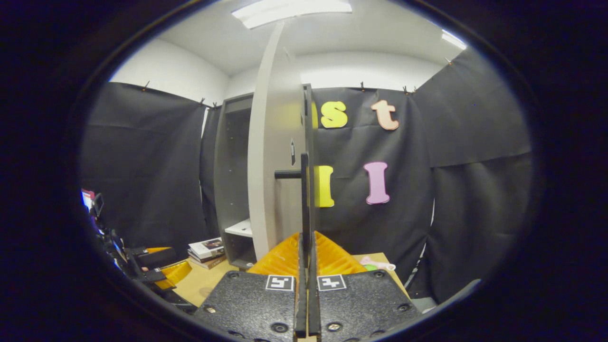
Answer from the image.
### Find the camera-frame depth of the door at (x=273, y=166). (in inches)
Approximately 5.5 inches.

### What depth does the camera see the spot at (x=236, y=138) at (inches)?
Approximately 22.1 inches.

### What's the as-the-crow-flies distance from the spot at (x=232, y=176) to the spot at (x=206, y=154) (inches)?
Approximately 27.6 inches.

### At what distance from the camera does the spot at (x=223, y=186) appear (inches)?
Approximately 19.7 inches.

